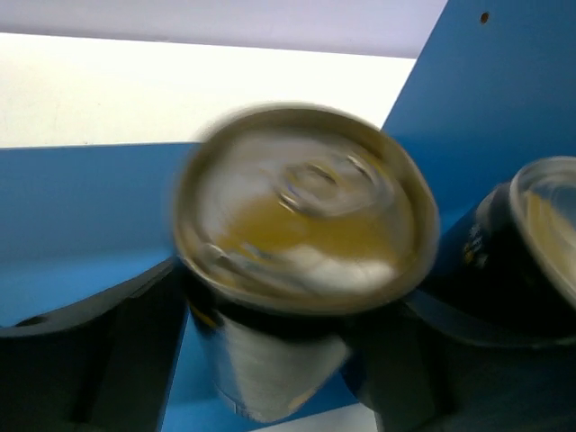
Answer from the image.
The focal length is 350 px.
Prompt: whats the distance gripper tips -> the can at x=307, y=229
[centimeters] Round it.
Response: approx. 5cm

